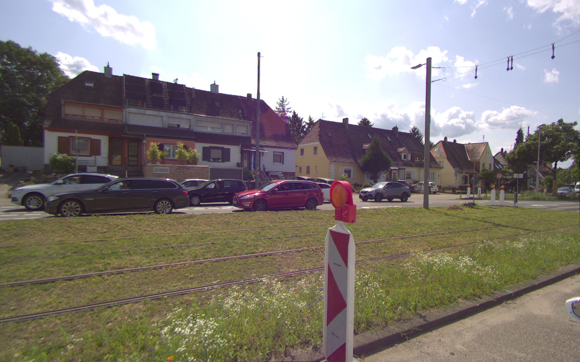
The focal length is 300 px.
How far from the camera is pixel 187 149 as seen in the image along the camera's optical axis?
28.9m

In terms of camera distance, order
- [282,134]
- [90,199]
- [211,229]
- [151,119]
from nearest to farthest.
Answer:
1. [211,229]
2. [90,199]
3. [151,119]
4. [282,134]

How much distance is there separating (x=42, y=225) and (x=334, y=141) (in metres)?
35.5

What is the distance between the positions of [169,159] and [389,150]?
1262 inches

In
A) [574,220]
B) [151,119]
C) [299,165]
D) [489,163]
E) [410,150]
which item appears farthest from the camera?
[489,163]

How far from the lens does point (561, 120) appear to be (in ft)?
133

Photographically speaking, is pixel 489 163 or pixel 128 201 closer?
pixel 128 201

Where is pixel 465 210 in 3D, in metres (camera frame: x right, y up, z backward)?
(9.69, -1.48, -16.63)

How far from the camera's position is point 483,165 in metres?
59.6

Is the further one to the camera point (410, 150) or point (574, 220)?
point (410, 150)

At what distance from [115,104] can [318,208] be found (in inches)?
862

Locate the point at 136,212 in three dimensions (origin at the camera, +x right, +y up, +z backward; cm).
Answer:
(-632, -113, -1209)

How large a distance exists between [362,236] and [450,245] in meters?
2.27

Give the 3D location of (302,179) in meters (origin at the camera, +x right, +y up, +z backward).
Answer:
(0.52, 0.16, -15.29)

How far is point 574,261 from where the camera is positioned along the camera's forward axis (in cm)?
570

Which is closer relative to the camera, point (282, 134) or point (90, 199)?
point (90, 199)

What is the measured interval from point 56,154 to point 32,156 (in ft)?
15.8

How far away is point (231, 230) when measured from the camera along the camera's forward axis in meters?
8.92

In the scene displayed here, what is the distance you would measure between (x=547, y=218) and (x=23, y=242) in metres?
19.3

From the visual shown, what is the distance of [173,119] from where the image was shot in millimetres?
28981

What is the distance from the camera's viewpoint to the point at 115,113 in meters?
26.4

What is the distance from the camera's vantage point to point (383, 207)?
51.5 ft

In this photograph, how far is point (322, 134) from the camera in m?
40.3
